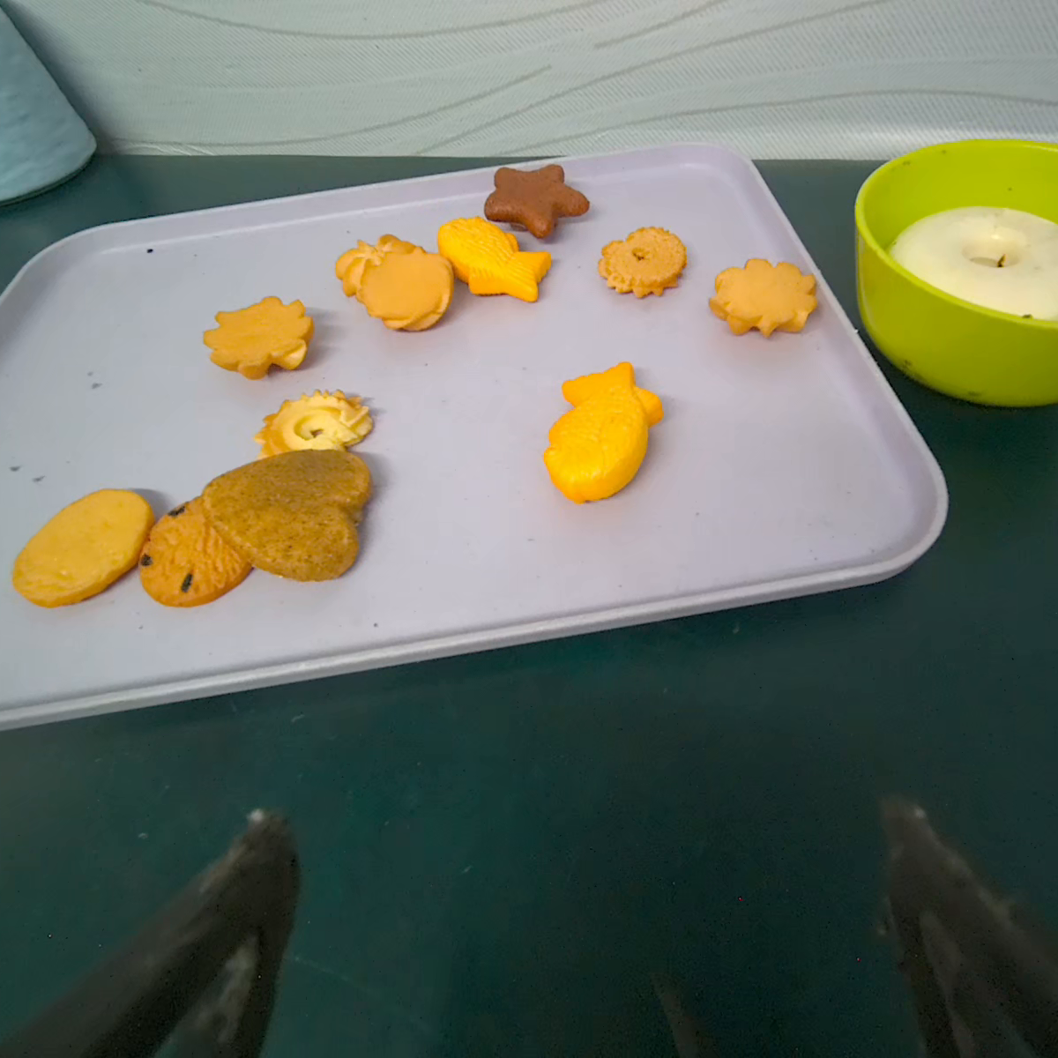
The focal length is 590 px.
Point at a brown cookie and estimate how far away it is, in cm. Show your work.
Location: (532, 200)
Opposite edges: (494, 181), (581, 214)
Size in pixels = sqrt((581 - 494)**2 + (214 - 181)**2) = 93 px
Actual size ~ 4.9 cm
Distance from the camera = focal length * actual size / size in pixels = 590 * 4.9 / 93 = 31.1 cm
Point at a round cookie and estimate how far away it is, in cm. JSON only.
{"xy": [191, 567], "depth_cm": 19.8}
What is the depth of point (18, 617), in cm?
19.9
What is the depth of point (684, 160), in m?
0.35
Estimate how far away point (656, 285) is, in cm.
27.9
